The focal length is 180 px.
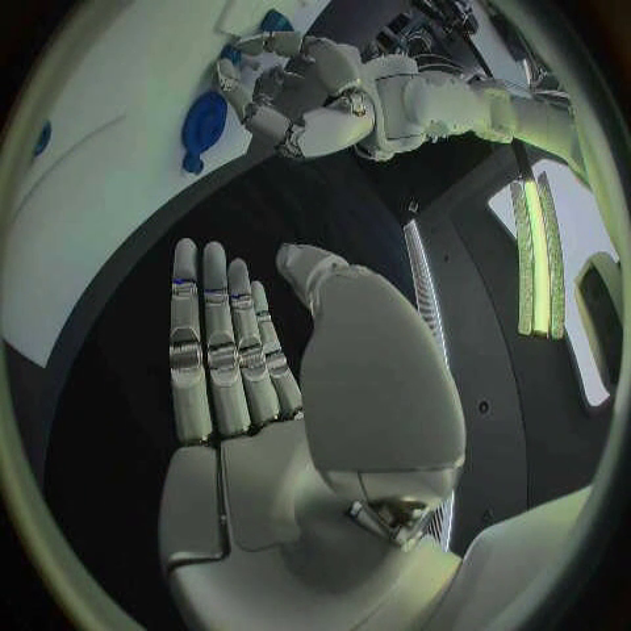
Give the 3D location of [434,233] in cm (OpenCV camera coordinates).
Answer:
(175.5, -93.3, 205.8)

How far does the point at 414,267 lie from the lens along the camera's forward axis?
7.365ft

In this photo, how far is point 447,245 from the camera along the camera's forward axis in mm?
1819

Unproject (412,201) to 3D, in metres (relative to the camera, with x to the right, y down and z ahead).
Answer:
(1.622, -1.460, 2.351)

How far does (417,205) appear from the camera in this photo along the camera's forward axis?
2.356 meters

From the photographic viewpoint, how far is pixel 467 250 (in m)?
1.537

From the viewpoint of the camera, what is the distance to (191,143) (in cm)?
12.8

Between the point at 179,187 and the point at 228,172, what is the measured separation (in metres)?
0.159

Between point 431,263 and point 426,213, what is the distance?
2.669 feet

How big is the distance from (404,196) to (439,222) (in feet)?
2.201

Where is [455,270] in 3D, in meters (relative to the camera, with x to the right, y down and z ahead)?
(1.691, -0.422, 1.641)

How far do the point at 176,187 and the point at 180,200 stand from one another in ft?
0.179

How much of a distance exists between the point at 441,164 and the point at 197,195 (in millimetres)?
3121

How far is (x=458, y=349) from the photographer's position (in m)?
1.382

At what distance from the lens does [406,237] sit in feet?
8.407

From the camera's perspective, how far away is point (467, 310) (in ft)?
4.584

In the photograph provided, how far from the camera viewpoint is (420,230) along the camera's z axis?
2.338 metres

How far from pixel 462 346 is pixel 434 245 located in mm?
1237
